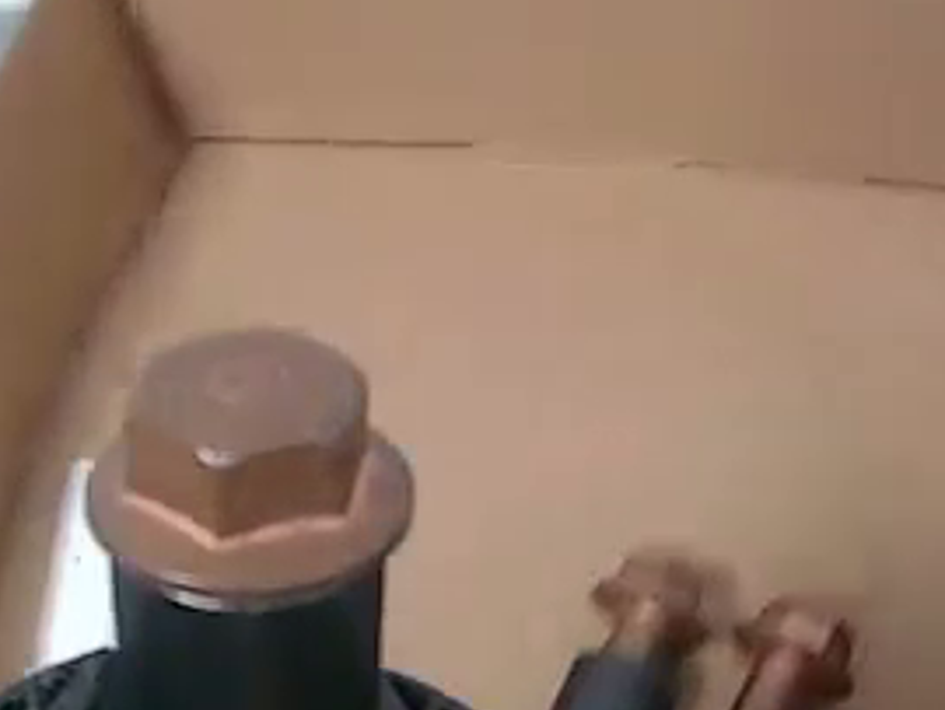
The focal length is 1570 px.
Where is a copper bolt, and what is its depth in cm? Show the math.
Location: (799, 645)
Edge pixels: (748, 670), (844, 693)
Size in the image = sqrt((844 - 748)^2 + (693 - 670)^2) = 99 px
True size: about 1.7 cm
Depth = focal length * true size / size in the image = 1570 * 1.7 / 99 = 27.0 cm
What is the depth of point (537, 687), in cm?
28.0
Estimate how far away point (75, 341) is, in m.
0.325
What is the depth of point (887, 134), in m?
0.309
